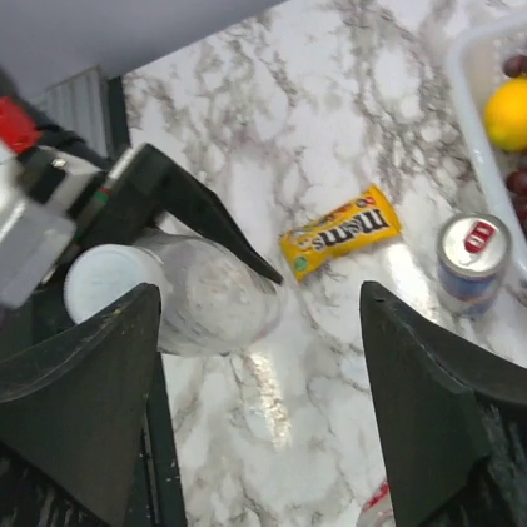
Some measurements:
Prompt: Along the gripper's pointing direction, how far is the fingertip plane from the soda can at pixel (475, 258)? Answer in centimetres.
Response: Still 12.7 centimetres.

Prompt: My fingers vs the soda can at pixel (475, 258): how far apart, left to right? Answer in centimetres.
Response: 14.7 centimetres to the right, roughly.

